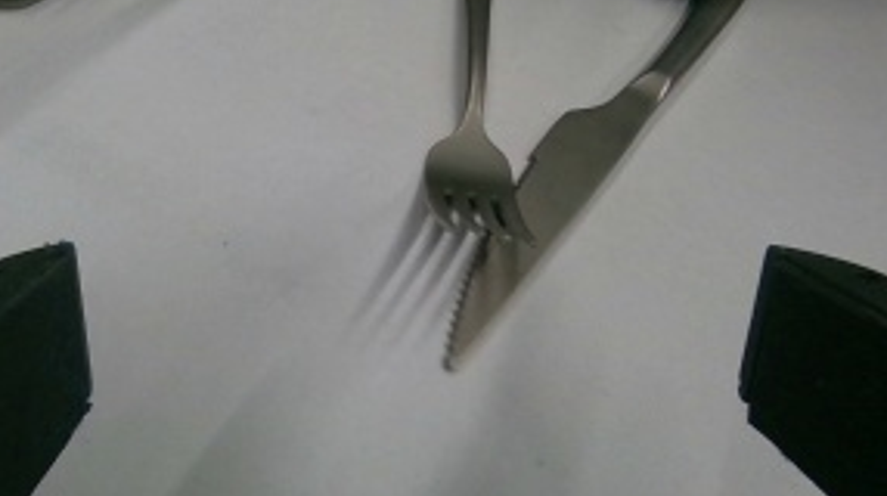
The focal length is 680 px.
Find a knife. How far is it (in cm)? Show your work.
Position in the image: (587, 137)
Edges: (550, 133), (607, 177)
Size in the image = √((607 − 550)² + (177 − 133)²) = 72 px
Physical size ≈ 2.0 cm
Depth = focal length × physical size ÷ size in the image = 680 × 2.0 ÷ 72 = 18.9 cm
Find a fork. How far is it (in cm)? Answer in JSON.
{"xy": [469, 175], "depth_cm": 17.6}
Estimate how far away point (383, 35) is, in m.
0.21
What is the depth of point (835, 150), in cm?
21.2
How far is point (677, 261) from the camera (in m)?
0.17
